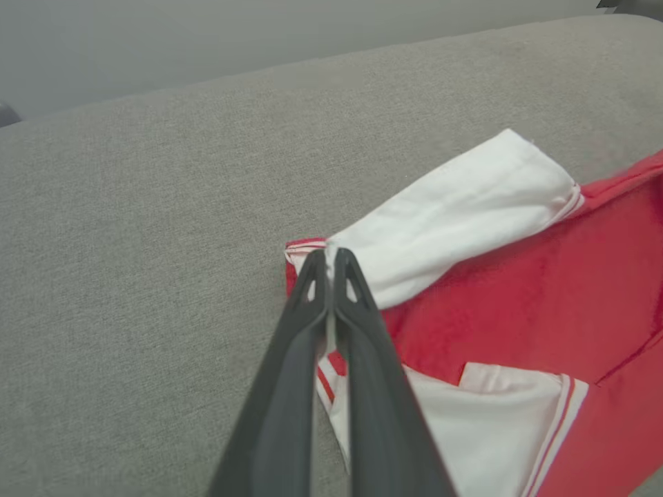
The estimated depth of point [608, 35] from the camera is 426 mm.
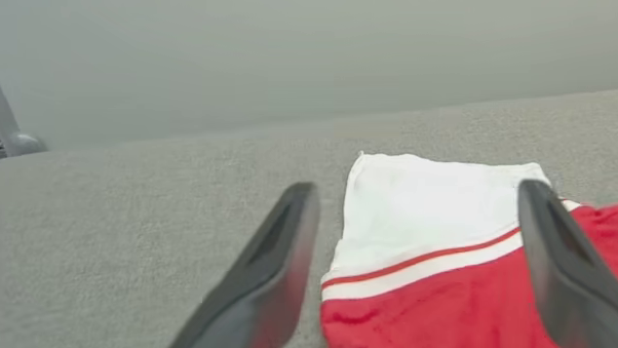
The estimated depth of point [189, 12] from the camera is 555 mm.
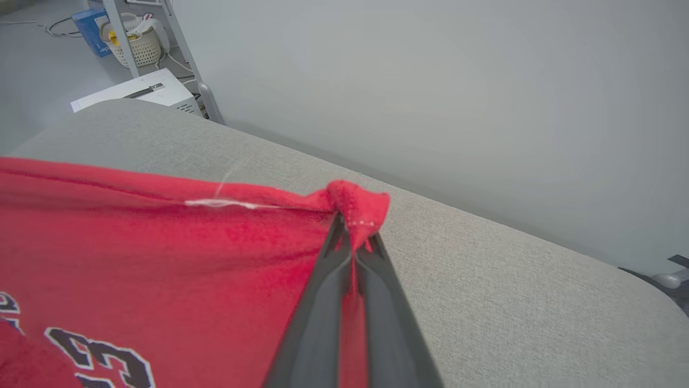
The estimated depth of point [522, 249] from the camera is 323 mm.
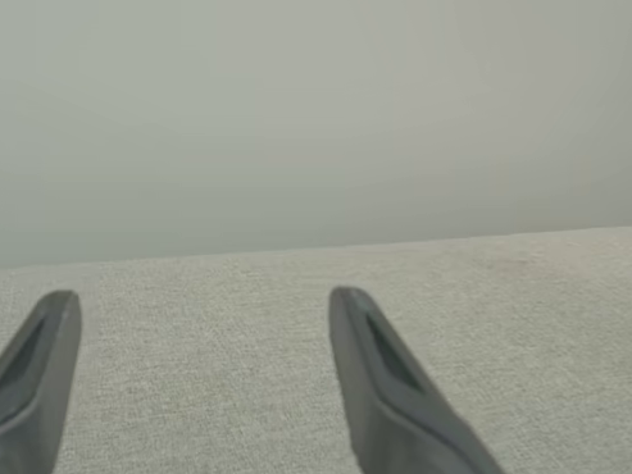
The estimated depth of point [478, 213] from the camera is 713 mm.
